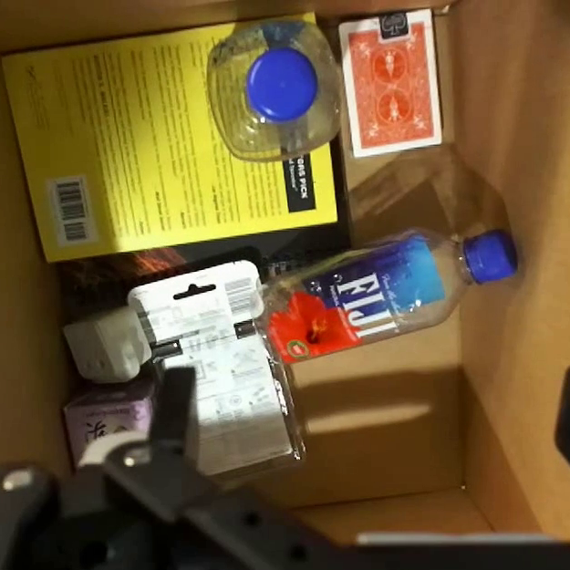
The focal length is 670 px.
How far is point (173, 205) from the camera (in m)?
0.467
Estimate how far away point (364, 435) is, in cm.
56.2
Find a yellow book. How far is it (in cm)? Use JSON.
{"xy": [139, 181], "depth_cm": 46.1}
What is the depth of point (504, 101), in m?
0.402
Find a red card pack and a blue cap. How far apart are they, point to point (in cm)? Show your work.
Red card pack: pixel (386, 42), depth ≈ 47.0 cm
Blue cap: pixel (280, 76), depth ≈ 28.2 cm
Difference across the image ≈ 12.5 cm
Depth difference = 47.0 − 28.2 = 18.8 cm
Straight-line distance = √(difference across the image² + depth difference²) = √(12.5² + 18.8²) = 22.6 cm
